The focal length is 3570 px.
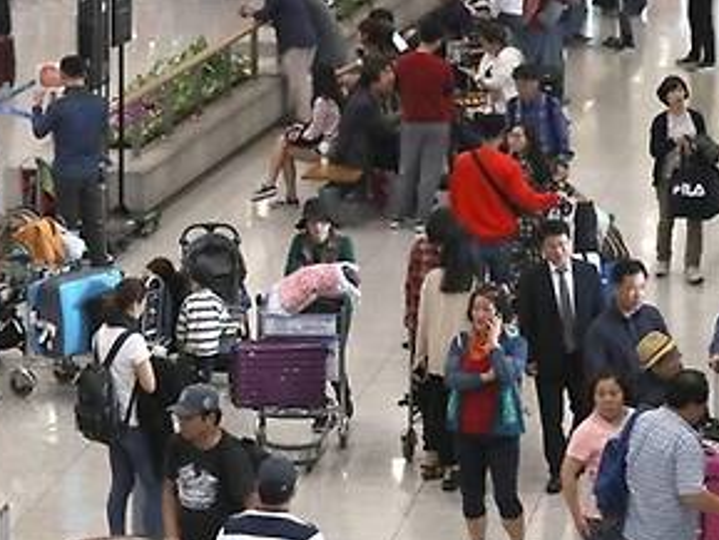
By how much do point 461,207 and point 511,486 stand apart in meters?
3.99

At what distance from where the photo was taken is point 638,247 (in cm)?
2381

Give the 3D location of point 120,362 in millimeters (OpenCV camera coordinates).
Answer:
(-1076, 415, 16086)

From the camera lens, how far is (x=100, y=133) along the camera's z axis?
22.0 meters

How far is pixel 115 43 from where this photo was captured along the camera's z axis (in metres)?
23.4

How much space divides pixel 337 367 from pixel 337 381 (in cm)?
8

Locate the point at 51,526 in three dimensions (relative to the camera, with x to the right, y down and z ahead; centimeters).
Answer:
(-152, 126, 1758)

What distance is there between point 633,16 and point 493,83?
865 cm

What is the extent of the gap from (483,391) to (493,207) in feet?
12.9

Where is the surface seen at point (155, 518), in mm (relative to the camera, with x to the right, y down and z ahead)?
(-918, 1120, 16082)

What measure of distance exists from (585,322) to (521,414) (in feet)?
4.88

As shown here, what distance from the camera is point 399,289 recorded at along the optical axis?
2281 centimetres

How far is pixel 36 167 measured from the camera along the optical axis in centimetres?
2276

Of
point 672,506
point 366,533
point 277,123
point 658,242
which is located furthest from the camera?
point 277,123

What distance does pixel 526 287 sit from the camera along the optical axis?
18034mm

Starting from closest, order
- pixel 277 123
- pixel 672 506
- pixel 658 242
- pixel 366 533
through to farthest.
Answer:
pixel 672 506 → pixel 366 533 → pixel 658 242 → pixel 277 123

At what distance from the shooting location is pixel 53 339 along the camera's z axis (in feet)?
65.9

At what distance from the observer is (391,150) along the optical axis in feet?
81.0

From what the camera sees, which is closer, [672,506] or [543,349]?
[672,506]

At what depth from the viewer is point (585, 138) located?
1096 inches

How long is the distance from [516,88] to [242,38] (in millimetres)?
4231

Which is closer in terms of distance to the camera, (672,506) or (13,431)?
(672,506)
